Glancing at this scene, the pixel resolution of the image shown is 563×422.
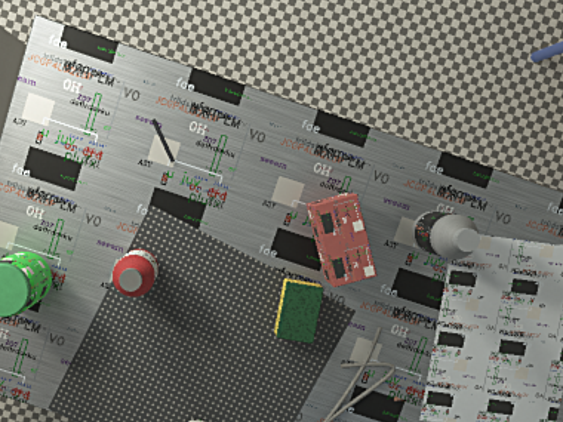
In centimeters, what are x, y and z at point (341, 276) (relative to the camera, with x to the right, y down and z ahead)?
(8.3, 9.1, 93.7)

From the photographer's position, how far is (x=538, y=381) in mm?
1054

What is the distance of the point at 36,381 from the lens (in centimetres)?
96.8

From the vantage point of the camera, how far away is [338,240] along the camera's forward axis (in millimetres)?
934

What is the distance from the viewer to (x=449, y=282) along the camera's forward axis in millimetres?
1031

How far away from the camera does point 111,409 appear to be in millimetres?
983

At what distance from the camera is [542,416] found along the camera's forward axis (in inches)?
41.66

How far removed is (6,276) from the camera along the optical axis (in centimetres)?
83.7

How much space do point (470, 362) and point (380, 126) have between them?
970 mm

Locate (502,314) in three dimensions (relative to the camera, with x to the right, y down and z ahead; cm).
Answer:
(33.3, 15.9, 104.2)

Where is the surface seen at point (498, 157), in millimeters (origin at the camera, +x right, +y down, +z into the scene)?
(593, -143, 1934)

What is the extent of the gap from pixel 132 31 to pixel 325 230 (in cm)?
111.5

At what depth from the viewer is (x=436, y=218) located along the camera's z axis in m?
0.951

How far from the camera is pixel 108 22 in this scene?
1.797m
